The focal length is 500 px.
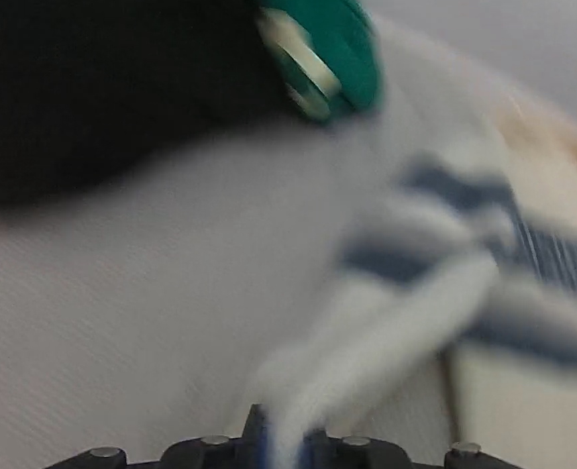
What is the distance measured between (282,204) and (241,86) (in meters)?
0.089

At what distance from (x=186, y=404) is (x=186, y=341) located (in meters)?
0.038

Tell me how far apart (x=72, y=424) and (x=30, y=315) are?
0.227 ft

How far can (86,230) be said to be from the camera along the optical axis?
0.298 meters

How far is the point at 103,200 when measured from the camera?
0.320 metres

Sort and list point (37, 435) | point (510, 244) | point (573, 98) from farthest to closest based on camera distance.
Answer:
point (573, 98)
point (510, 244)
point (37, 435)

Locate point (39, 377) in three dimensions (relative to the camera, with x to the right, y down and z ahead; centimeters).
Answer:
(-12.6, 6.8, 22.5)

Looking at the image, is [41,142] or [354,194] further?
[354,194]

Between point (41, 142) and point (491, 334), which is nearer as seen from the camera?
point (41, 142)

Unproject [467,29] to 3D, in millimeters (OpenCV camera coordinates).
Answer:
(599, -717, 1551)

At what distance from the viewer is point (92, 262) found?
0.929ft

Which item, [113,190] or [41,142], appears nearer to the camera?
[41,142]

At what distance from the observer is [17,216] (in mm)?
292

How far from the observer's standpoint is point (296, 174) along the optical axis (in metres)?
0.389

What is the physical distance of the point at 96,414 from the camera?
220 millimetres

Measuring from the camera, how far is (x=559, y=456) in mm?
260

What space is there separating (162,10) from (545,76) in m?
1.643

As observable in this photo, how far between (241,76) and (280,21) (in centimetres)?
5.2

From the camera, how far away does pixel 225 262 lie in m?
0.309

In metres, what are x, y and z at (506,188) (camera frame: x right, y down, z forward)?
(0.208, -0.049, 0.454)

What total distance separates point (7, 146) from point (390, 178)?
0.296 meters

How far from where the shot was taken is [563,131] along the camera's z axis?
0.597m

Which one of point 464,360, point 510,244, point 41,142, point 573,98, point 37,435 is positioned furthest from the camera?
point 573,98
